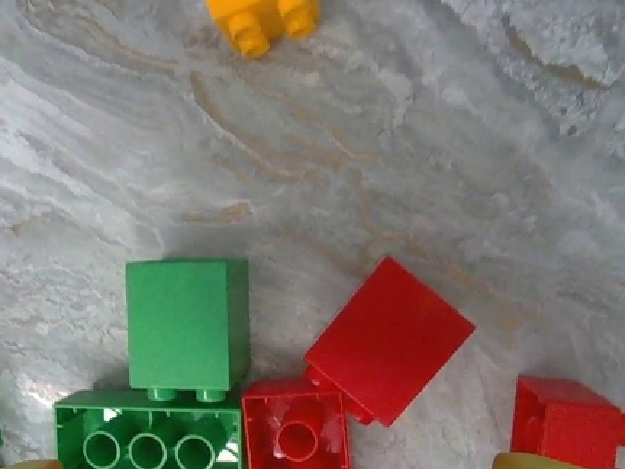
What's the z-distance of point [579, 347] from the camera? I need it in cm. Roughly is fine. Leave out the unit. 19
How far does the camera sit from point [77, 394]? I need it in cm. Roughly is fine. Leave out the unit. 19
What's the range from the camera to point [371, 54]? I need it in cm. Roughly is fine. Leave out the unit. 19
Depth reading at point [152, 77]? I need it in cm. Roughly is fine. Leave out the unit. 20
Estimate, in the real 3D scene, the distance from point [371, 54] to point [184, 70]. I need it in cm. Roughly is fine. Leave out the unit. 6
What's the camera depth reading for point [398, 18]? I need it in cm. Roughly is fine. Leave out the unit. 19
